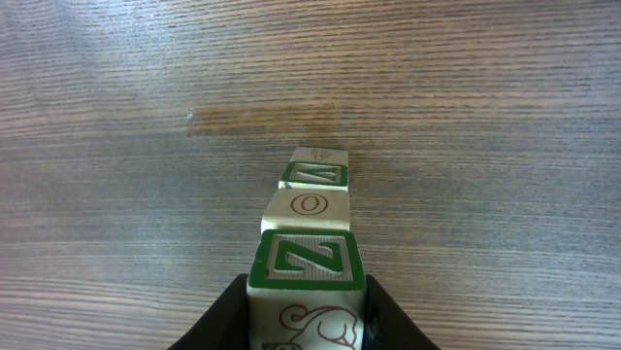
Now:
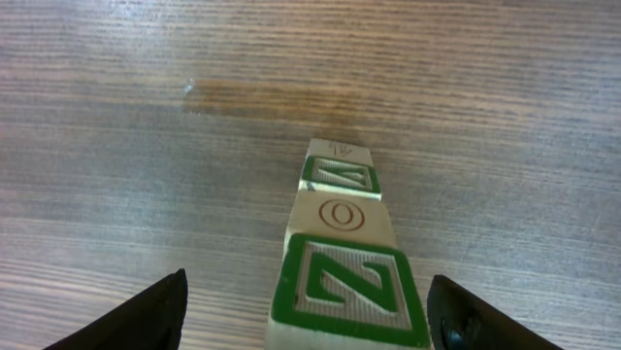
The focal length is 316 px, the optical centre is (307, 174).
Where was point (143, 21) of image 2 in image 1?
[148, 65]
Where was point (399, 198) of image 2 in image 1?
[382, 193]
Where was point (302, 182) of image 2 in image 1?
[281, 182]
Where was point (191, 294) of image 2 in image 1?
[209, 297]
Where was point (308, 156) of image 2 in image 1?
[290, 162]
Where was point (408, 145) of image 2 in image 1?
[383, 144]
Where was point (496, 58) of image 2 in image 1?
[447, 61]
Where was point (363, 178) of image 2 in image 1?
[334, 175]
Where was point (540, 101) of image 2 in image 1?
[493, 94]
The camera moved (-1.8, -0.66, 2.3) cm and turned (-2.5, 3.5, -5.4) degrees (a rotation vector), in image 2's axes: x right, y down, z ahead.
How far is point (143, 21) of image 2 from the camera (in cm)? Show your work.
Match in image 1: (148, 65)
Lens distortion: small
With the camera's turn undone = (148, 65) rotated by (2.5, -3.5, 5.4) degrees = (132, 29)
Parallax in x = 132 - 143 = -11 px
Pixels from centre = 132 - 307 = -175 px
Depth = (focal length * move right - pixels from centre * move ahead) / parallax = (316 * (-1.8) - (-175) * 2.3) / (-11) = (-568.8 - (-402.5)) / (-11) = -166.3 / (-11) = 15.1 cm
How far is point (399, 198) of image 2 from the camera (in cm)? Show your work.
Match in image 1: (382, 193)
Lens distortion: small
With the camera's turn undone = (382, 193) rotated by (2.5, -3.5, 5.4) degrees = (360, 185)
Parallax in x = 360 - 399 = -39 px
Pixels from centre = 360 - 307 = 53 px
Depth = (focal length * move right - pixels from centre * move ahead) / parallax = (316 * (-1.8) - 53 * 2.3) / (-39) = (-568.8 - 121.9) / (-39) = -690.7 / (-39) = 17.7 cm
